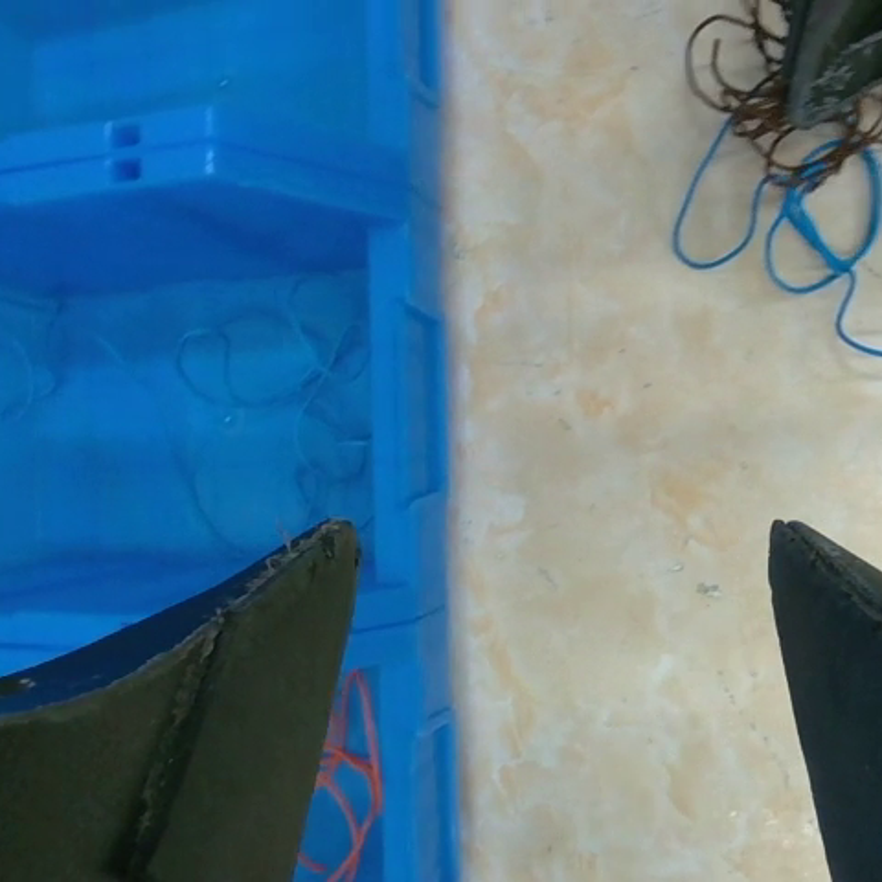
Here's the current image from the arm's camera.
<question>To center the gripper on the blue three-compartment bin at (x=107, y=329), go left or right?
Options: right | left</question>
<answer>left</answer>
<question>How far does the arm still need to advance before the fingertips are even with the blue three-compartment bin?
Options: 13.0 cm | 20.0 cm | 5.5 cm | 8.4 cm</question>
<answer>20.0 cm</answer>
